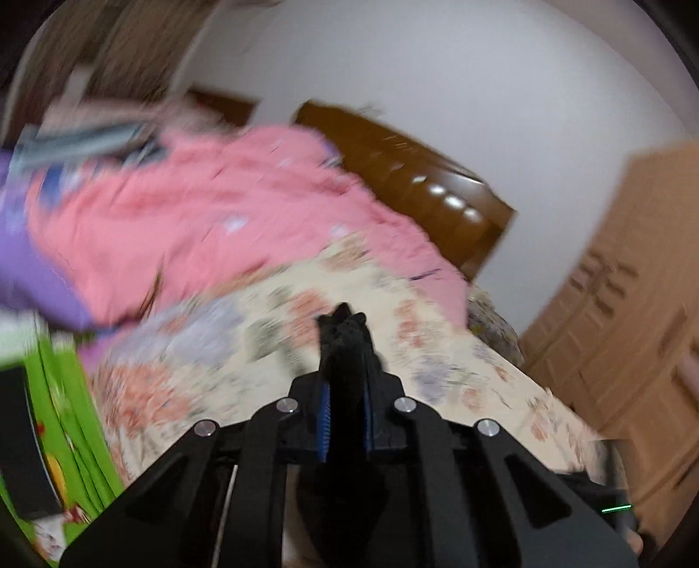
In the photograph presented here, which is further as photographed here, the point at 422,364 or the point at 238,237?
the point at 238,237

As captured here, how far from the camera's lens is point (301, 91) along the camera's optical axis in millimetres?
1888

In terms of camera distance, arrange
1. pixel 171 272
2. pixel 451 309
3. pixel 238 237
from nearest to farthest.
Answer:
pixel 171 272 → pixel 238 237 → pixel 451 309

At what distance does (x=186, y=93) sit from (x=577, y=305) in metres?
4.557

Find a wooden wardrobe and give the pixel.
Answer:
(634, 332)

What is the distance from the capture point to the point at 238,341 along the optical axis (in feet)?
0.754

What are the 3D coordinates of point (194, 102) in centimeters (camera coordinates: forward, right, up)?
(228.3, -186.5, 224.9)

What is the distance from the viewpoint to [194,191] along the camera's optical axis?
52.3 centimetres

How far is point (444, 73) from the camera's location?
144.9cm

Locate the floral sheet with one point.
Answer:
(245, 341)

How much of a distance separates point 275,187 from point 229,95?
2.410m

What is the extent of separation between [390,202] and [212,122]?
6.441 ft

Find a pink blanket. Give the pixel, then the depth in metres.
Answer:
[210,219], 0.477 metres

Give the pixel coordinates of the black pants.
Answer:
[345,350]

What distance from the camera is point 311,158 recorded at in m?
1.352

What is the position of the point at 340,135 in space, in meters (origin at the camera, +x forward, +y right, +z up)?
(1.760, -0.062, 1.122)

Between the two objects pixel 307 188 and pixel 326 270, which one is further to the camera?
pixel 307 188

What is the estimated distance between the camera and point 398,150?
1669mm

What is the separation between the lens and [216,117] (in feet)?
7.072

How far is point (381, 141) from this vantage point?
1.693 m

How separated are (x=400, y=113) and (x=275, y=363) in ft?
6.645

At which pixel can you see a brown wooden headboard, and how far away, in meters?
[420, 184], 1.639 meters
